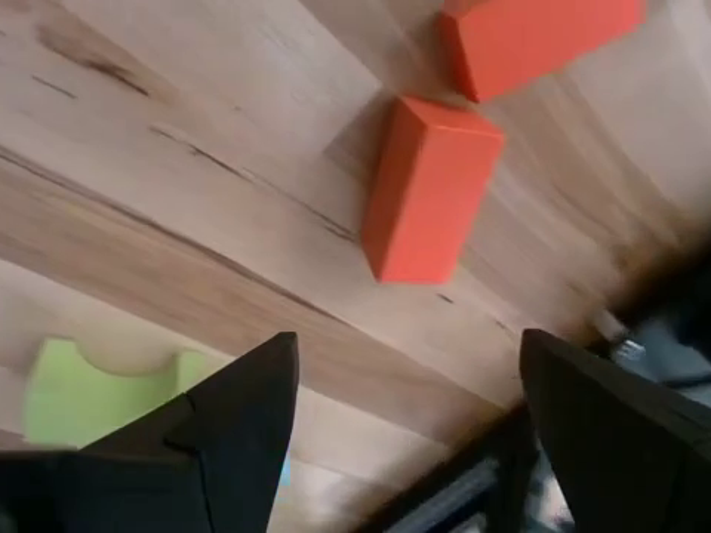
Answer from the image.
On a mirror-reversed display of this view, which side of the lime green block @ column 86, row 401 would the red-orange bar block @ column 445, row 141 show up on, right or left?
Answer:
left
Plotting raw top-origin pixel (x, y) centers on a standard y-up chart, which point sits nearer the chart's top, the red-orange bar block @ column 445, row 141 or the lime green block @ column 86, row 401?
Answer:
the lime green block
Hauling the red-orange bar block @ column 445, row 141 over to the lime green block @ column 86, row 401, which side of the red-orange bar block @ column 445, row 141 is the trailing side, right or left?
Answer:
right
